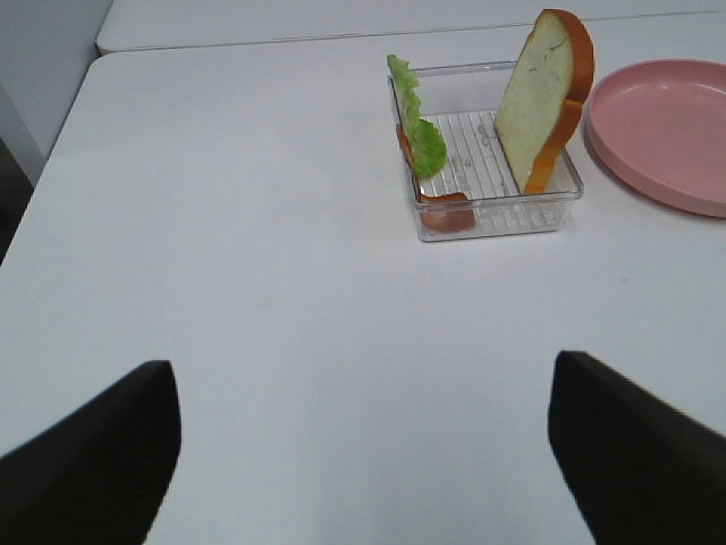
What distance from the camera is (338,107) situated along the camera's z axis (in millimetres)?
598

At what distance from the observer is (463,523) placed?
1.083 ft

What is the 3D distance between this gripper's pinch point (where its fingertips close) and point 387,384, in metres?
0.276

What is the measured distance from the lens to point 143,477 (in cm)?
10.2

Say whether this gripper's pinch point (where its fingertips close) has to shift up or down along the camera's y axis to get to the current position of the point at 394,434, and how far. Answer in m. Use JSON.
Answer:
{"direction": "down", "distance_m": 0.090}

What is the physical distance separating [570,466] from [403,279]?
33.6 centimetres

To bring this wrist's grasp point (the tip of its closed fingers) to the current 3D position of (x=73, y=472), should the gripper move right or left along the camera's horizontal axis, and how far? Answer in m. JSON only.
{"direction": "left", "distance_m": 0.040}

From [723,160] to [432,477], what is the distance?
40.2cm

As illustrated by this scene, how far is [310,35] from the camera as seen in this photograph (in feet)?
2.277

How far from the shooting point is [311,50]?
2.207ft

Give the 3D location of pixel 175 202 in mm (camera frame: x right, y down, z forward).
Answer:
(-169, -41, 510)

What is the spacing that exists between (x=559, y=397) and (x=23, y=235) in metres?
0.503

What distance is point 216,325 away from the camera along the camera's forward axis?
1.391ft

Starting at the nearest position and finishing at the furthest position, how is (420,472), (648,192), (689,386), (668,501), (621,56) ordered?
(668,501), (420,472), (689,386), (648,192), (621,56)

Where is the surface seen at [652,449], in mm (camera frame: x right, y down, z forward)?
(43, 30, 84)

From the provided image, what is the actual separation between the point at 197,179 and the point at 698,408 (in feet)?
1.448

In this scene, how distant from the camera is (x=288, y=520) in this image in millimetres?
334

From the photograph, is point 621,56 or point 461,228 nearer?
point 461,228

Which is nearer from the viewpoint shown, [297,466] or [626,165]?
[297,466]

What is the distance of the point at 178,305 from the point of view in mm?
436

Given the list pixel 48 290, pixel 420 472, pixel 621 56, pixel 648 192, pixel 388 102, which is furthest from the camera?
pixel 621 56

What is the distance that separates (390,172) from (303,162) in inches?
3.36

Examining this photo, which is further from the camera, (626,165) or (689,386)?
(626,165)

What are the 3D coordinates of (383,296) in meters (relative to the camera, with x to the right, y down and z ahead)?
(0.018, 0.038, 0.437)

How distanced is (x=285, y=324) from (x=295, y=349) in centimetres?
2.3

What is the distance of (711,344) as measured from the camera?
0.403m

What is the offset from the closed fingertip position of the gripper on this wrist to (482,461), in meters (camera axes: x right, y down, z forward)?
(0.076, 0.102, 0.233)
